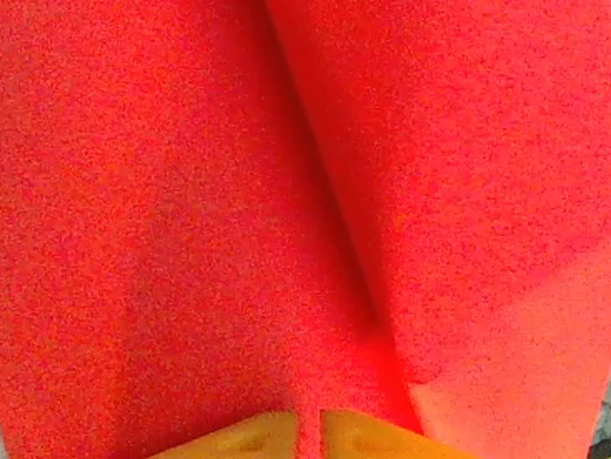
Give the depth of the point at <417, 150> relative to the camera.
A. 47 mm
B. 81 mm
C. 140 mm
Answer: B. 81 mm
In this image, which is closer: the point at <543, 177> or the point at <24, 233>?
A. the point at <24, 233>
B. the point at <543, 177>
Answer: A. the point at <24, 233>
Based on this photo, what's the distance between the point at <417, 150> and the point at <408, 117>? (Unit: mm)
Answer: 4 mm
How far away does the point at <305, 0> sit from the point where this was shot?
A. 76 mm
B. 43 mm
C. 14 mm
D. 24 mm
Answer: A. 76 mm
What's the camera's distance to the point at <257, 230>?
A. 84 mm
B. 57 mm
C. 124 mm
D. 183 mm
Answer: A. 84 mm
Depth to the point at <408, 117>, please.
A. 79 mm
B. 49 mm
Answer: A. 79 mm
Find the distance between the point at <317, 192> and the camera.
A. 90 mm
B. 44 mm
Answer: A. 90 mm
